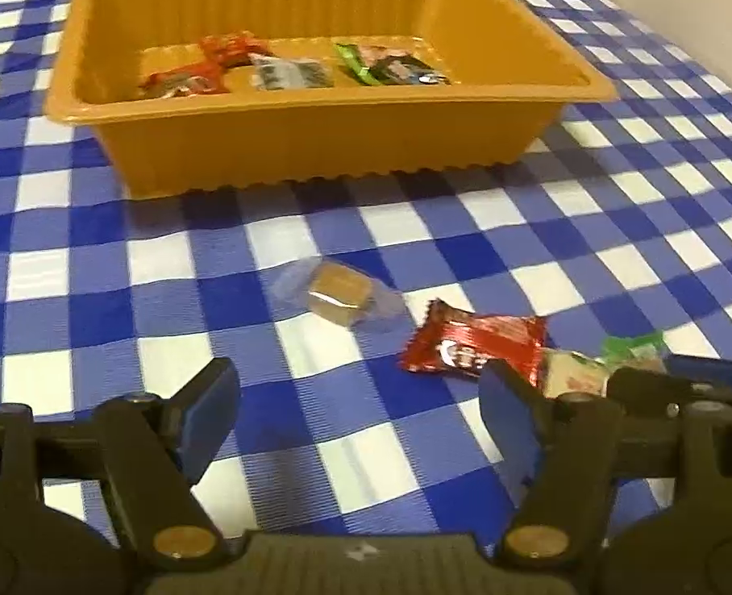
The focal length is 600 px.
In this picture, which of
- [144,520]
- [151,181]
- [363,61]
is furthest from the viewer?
[363,61]

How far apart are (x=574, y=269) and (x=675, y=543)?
0.24m

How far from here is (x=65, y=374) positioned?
206mm

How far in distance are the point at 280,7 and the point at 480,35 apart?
0.14 m

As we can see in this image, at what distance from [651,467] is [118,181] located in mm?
268

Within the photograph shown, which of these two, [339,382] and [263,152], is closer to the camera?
[339,382]

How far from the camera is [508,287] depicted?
271 millimetres

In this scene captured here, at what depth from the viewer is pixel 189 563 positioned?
61 millimetres

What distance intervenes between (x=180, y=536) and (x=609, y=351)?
22.3cm

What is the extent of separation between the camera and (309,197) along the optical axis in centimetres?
29.0

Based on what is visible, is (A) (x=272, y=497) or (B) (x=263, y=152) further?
(B) (x=263, y=152)

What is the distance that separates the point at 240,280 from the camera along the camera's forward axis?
0.25 meters

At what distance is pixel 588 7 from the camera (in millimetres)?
558

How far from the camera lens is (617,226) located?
314 millimetres

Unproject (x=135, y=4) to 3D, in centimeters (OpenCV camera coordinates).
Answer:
(-15.6, -19.2, 34.6)

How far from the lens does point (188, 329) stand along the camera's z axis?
231mm

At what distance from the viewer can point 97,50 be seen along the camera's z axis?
0.27m

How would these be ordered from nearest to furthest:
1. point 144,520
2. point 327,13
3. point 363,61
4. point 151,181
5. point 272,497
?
point 144,520
point 272,497
point 151,181
point 363,61
point 327,13

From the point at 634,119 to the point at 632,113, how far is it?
0.01m

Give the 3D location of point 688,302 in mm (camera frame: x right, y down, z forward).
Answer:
(167, 7, 280)

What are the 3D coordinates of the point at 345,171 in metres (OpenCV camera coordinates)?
(-0.010, -0.063, 0.298)

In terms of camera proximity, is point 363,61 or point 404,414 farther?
point 363,61

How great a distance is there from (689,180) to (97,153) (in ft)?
1.21
